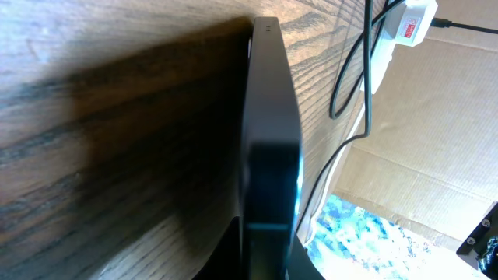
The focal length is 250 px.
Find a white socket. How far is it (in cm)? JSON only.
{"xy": [410, 21], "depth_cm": 31.5}
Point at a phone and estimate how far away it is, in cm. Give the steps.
Location: (271, 117)
Edges: (240, 148), (301, 148)
Apparent size = 301 − 240 = 61 px
Actual size ≈ 1.1 cm
Depth = focal length × actual size ÷ apparent size = 250 × 1.1 ÷ 61 = 4.5 cm
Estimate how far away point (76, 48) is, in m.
0.04
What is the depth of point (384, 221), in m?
0.94
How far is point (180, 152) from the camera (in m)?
0.08
